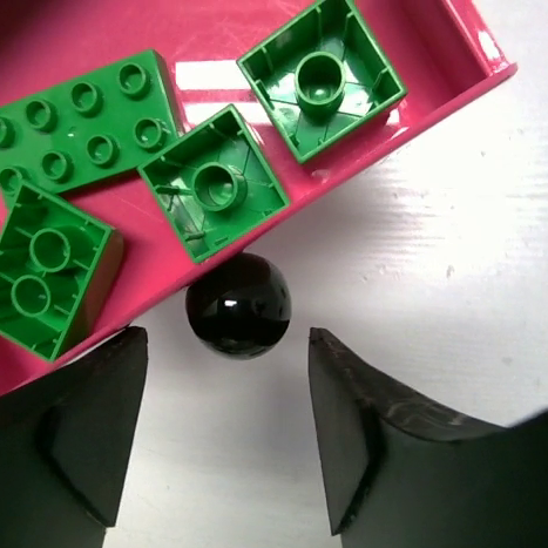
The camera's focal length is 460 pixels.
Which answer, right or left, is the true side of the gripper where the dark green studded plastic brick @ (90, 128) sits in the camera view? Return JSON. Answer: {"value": "left"}
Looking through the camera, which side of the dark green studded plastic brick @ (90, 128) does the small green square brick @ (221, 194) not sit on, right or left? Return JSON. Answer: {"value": "left"}
